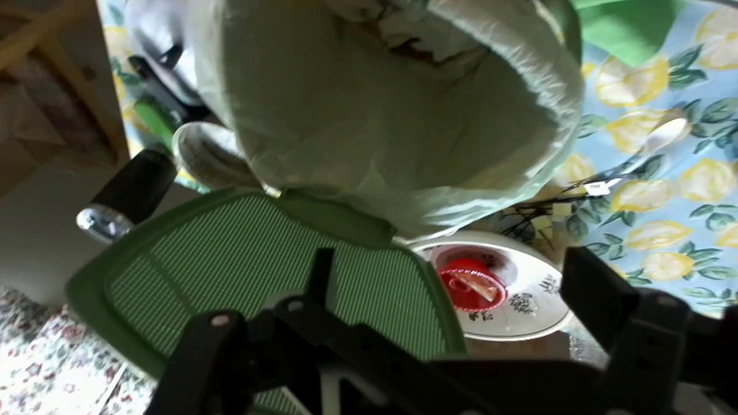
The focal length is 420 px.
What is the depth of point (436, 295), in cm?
37.2
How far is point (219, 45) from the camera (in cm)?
31.1
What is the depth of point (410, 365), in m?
0.09
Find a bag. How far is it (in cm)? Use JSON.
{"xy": [418, 134], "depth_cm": 42.8}
